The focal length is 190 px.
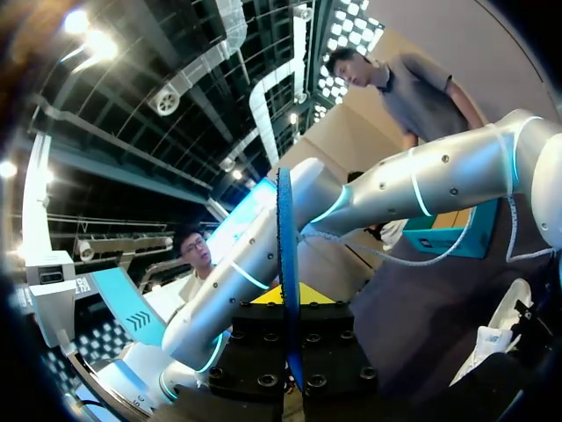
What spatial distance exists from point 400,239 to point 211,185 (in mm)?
7972

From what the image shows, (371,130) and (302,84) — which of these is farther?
(302,84)

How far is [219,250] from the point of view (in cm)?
176.2

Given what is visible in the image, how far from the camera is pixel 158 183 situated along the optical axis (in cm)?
499.6

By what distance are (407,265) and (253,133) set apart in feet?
22.835

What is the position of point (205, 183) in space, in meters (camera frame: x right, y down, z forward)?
(-3.796, -1.423, 7.322)

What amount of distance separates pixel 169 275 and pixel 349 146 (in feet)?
28.338

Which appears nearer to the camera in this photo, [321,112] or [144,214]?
[144,214]

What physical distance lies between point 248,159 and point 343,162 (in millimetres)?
6231

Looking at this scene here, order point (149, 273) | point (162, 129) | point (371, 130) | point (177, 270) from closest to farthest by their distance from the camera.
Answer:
1. point (371, 130)
2. point (162, 129)
3. point (149, 273)
4. point (177, 270)

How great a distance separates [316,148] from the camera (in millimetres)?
2051

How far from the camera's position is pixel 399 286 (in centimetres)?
63.4

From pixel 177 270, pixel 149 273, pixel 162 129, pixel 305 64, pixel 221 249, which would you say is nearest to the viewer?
pixel 221 249

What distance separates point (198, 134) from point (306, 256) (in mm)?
5819

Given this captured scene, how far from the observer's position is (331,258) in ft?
6.737

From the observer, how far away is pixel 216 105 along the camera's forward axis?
485.1 centimetres

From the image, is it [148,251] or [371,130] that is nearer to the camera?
[371,130]

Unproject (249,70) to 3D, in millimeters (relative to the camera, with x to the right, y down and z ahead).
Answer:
(-1421, -4737, 4544)

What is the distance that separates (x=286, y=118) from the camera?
22.624ft

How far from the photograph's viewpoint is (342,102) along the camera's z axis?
2040 millimetres

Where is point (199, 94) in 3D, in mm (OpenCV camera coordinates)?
(-2706, -3513, 3994)

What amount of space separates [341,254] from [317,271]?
334 mm

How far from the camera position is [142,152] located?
396.1 cm
